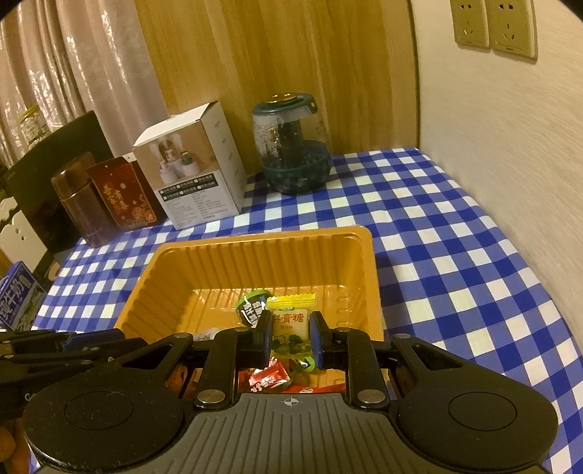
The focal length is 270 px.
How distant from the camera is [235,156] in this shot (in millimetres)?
495

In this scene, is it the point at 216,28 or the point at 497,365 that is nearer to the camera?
the point at 497,365

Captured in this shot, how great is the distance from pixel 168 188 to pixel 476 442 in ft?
1.57

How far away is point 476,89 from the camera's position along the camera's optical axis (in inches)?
10.96

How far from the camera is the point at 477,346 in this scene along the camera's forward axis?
0.21 m

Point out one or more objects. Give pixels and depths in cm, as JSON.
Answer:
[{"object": "yellow candy packet", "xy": [291, 321], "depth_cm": 13.0}, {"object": "orange tray", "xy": [367, 277], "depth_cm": 23.4}]

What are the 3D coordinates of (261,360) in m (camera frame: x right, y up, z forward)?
(-0.010, -0.037, 0.088)

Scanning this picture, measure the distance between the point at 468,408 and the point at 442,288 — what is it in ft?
0.87

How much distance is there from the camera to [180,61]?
383 millimetres

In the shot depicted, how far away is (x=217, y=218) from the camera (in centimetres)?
46.7

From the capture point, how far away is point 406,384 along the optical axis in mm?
67

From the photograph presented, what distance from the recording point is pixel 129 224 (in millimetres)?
503

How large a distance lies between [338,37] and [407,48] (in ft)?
0.46

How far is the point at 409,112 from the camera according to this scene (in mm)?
483

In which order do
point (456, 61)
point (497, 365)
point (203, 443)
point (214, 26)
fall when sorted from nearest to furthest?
point (203, 443) < point (497, 365) < point (456, 61) < point (214, 26)

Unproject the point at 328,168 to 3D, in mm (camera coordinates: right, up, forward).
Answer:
(66, 146, 457)

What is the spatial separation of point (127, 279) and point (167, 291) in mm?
145

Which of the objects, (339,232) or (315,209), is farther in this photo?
(315,209)
